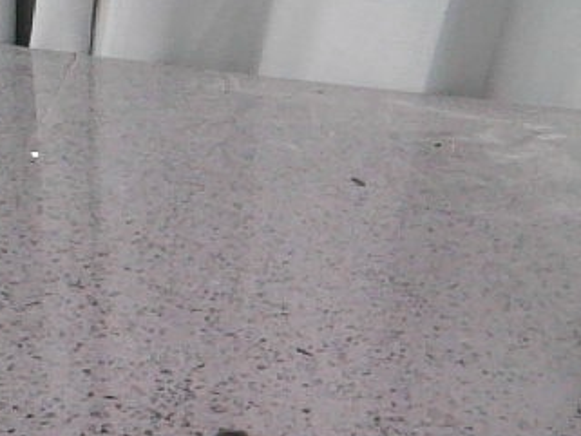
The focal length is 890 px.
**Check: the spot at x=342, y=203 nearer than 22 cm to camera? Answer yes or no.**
No.

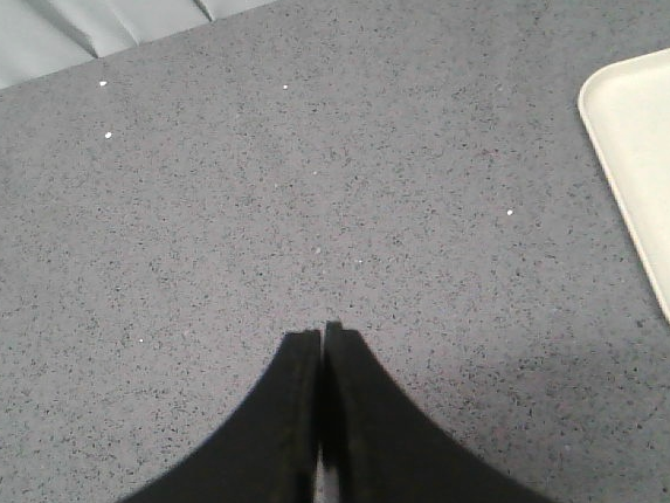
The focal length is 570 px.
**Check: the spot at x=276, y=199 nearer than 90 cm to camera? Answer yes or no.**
Yes.

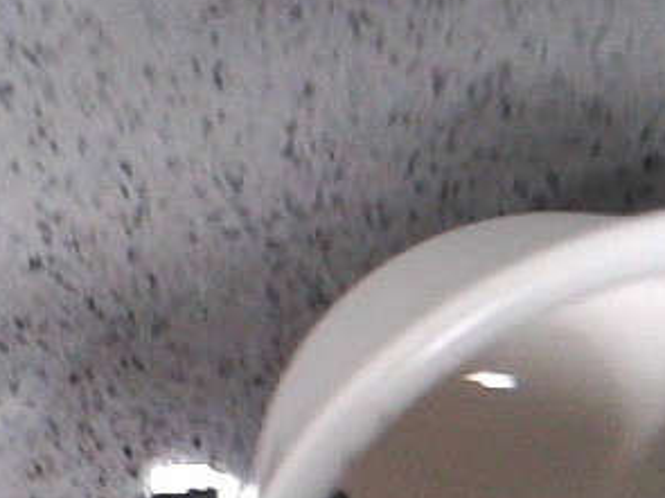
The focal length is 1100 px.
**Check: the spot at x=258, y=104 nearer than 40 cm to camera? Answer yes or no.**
Yes.

